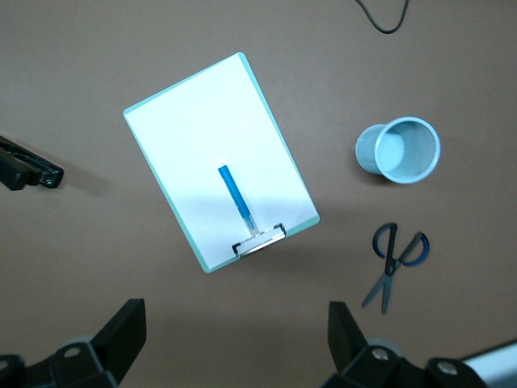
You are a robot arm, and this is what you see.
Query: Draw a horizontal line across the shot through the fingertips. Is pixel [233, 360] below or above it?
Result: In the shot, pixel [233, 360] is below the fingertips.
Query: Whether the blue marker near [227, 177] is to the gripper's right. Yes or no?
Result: no
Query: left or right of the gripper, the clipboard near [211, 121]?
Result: The clipboard near [211, 121] lies to the gripper's left.
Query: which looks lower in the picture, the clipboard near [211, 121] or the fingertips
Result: The fingertips are lower in the picture.
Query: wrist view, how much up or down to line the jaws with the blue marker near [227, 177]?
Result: According to the wrist camera, the blue marker near [227, 177] sits relative to the claw's center line at 0.048 m up.
